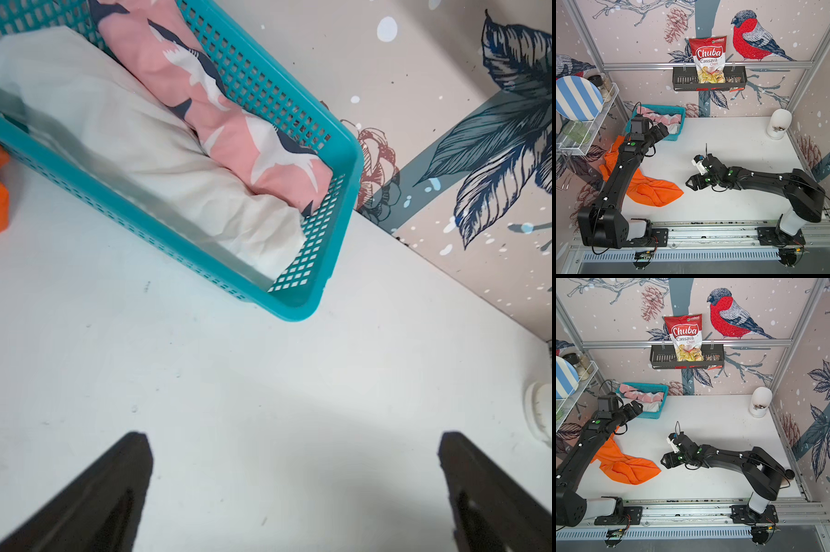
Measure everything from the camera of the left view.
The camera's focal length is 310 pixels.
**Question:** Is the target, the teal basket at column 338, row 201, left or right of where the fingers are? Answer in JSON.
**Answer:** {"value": "right"}

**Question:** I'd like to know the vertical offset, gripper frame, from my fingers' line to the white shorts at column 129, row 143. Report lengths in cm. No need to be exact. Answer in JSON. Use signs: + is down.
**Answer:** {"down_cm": -6}

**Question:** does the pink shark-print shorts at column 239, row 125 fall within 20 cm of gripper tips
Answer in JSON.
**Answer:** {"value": false}

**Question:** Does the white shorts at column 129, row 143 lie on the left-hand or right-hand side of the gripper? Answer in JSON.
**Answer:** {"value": "left"}

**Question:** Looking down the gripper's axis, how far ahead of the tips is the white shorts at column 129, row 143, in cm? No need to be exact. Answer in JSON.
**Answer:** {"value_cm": 25}

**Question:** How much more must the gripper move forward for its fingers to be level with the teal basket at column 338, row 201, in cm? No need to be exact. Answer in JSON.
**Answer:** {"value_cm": 30}

